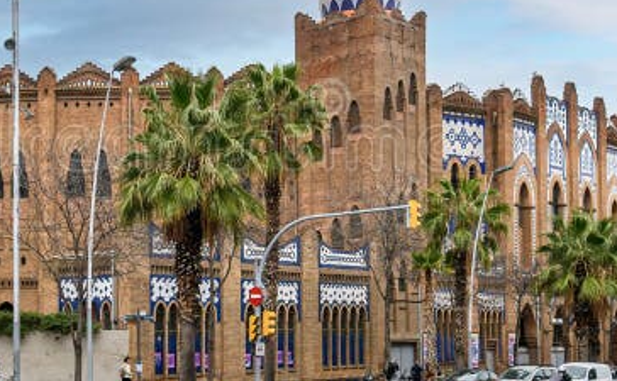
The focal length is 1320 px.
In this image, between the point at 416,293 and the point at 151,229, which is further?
the point at 416,293

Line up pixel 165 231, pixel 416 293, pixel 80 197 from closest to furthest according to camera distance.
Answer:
pixel 165 231, pixel 80 197, pixel 416 293

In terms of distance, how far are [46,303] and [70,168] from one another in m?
5.92

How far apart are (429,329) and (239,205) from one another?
51.1 feet

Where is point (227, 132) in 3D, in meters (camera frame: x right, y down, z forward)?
(-2.29, -1.64, 37.43)

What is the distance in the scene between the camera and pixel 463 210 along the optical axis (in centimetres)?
4970

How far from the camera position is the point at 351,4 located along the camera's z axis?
217ft

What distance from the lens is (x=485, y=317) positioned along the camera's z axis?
69.0 m

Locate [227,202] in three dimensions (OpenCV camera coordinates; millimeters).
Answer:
(-2253, 332, 36902)

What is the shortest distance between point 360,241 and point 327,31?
10.9 m

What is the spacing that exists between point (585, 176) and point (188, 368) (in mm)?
46557

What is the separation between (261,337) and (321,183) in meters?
25.2

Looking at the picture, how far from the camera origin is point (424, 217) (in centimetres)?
5142

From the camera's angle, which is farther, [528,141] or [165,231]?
[528,141]

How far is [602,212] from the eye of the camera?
80.5 meters

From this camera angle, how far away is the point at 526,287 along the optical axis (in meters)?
67.6

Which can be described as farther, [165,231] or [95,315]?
[95,315]

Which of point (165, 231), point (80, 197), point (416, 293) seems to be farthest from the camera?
point (416, 293)

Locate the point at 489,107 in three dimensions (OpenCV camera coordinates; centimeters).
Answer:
(959, -444, 7088)

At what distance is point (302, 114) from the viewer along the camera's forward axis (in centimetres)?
4222

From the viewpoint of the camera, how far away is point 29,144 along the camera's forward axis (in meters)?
58.2

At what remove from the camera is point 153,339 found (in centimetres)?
5102

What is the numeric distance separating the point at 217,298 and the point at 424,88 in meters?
19.8
